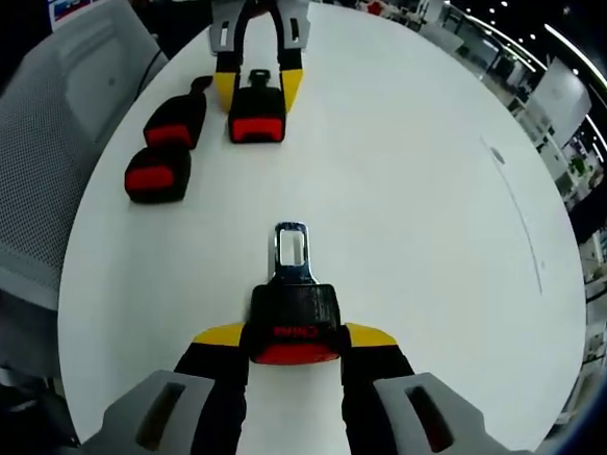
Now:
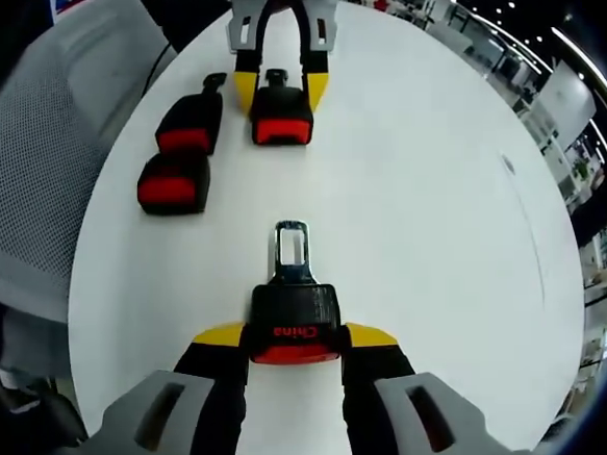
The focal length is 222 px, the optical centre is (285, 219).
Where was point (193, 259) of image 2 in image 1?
[172, 244]
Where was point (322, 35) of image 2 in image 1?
[295, 34]
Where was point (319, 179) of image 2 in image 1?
[294, 169]
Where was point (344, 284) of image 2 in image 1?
[317, 268]
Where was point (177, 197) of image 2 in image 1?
[159, 185]
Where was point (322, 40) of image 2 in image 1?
[296, 38]
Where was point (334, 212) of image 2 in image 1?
[308, 199]
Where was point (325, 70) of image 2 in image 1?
[299, 67]
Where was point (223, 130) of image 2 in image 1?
[205, 128]
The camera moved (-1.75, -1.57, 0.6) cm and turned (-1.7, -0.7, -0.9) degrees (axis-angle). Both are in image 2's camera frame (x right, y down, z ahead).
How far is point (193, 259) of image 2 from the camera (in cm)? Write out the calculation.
Same point in image 1: (172, 244)
Lens distortion: too large to triangulate
Estimated depth ≈ 14.6 cm
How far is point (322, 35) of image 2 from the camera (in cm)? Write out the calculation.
Same point in image 1: (295, 34)
Lens distortion: too large to triangulate
Estimated depth ≈ 15.4 cm
